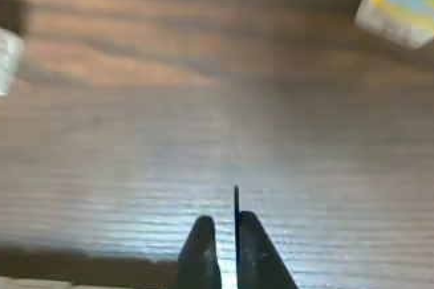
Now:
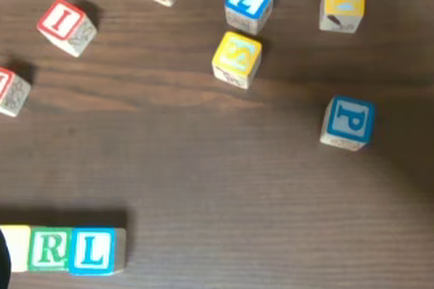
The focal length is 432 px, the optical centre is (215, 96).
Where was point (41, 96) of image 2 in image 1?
[42, 56]
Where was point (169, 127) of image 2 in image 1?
[269, 118]
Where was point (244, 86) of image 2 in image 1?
[418, 43]
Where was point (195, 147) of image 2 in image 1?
[319, 156]
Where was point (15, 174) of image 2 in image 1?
[10, 192]
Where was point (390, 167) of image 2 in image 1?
out of view
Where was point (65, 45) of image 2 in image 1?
out of view
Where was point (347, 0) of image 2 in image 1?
out of view
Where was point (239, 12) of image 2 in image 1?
out of view
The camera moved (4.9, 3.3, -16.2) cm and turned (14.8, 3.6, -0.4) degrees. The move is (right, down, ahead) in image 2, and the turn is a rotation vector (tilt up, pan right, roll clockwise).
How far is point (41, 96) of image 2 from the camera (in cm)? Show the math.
In image 1: (42, 56)
Lens distortion: small
Without the rotation = (42, 56) rotated by (-14.8, -3.6, 0.4) degrees = (8, 167)
Shift in y = 167 - 96 = 71 px
Pixels from centre = 167 - 96 = 71 px
Depth = (focal length * move down - pixels from centre * move ahead) / shift = (432 * 3.3 - 71 * (-16.2)) / 71 = (1425.6 - (-1150.2)) / 71 = 2575.8 / 71 = 36.3 cm
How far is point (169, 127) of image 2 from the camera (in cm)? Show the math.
In image 1: (269, 118)
Lens distortion: small
Without the rotation = (269, 118) rotated by (-14.8, -3.6, 0.4) degrees = (243, 234)
Shift in y = 234 - 127 = 107 px
Pixels from centre = 234 - 96 = 138 px
Depth = (focal length * move down - pixels from centre * move ahead) / shift = (432 * 3.3 - 138 * (-16.2)) / 107 = (1425.6 - (-2235.6)) / 107 = 3661.2 / 107 = 34.2 cm
